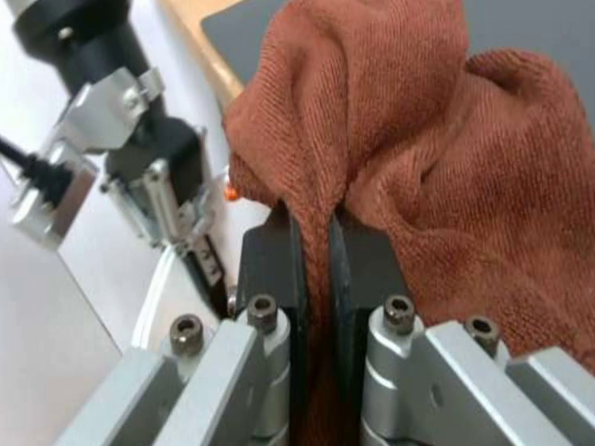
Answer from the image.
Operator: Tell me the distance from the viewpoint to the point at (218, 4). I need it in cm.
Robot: 34.9
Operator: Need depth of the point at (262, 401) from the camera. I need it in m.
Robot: 0.084
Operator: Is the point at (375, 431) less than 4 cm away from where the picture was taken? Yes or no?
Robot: no
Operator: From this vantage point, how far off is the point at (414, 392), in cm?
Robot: 8.4
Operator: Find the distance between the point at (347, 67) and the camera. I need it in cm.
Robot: 13.5
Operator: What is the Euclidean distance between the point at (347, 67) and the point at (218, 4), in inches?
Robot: 10.1
